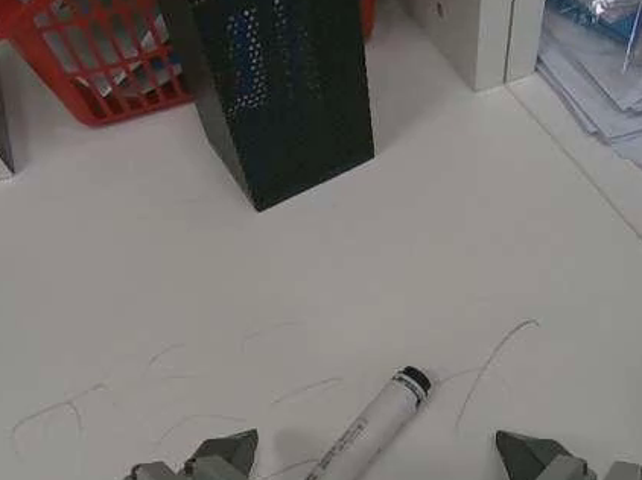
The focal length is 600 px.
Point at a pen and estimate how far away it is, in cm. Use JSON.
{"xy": [364, 430], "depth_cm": 22.4}
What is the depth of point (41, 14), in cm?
29.0
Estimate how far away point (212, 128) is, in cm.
30.2
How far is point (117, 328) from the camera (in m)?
0.27
